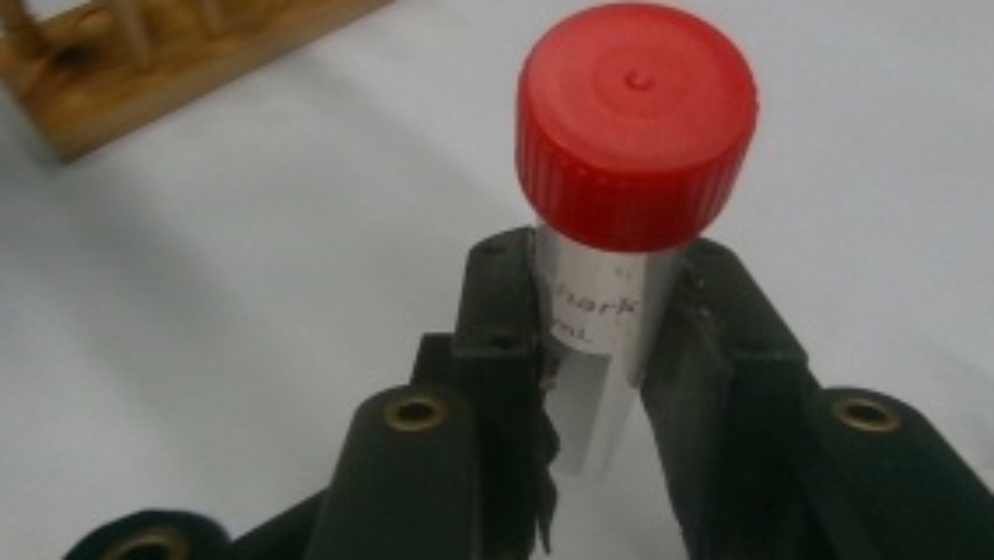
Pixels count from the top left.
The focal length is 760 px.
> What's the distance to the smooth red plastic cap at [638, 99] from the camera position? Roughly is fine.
6 centimeters
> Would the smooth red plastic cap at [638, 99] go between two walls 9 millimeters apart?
No
